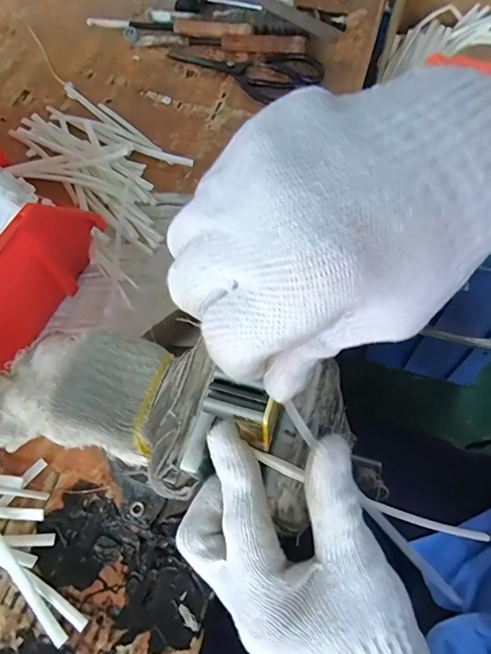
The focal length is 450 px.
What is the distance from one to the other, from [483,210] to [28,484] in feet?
1.27

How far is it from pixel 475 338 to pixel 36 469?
958 millimetres

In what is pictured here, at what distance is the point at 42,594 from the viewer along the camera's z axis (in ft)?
1.11

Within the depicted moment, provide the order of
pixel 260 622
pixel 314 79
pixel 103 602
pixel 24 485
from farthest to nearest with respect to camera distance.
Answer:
pixel 314 79 > pixel 24 485 > pixel 103 602 > pixel 260 622

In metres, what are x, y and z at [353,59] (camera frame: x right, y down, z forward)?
(0.163, -0.404, 0.687)

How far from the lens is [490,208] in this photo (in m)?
0.14

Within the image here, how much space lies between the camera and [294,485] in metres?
0.26

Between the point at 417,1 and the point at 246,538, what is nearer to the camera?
the point at 246,538

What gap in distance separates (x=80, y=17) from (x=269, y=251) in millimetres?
842

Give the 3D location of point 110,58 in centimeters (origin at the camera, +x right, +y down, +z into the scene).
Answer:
(-21.0, -41.7, 70.5)

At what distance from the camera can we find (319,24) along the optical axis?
2.258ft

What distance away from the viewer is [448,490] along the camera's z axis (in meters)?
0.50

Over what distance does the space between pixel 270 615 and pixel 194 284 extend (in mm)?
165

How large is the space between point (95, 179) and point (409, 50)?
2.387ft

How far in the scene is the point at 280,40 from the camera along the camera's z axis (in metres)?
0.68

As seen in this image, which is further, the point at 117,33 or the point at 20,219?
the point at 117,33

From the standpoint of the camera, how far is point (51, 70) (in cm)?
69.8

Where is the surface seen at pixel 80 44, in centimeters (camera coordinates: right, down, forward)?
(-26.4, -45.3, 72.8)

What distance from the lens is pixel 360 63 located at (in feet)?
2.26

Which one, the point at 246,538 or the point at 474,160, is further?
the point at 246,538

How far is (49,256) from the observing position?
42.0cm

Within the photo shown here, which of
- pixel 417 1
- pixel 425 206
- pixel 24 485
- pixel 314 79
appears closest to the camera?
pixel 425 206

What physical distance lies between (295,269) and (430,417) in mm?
1179
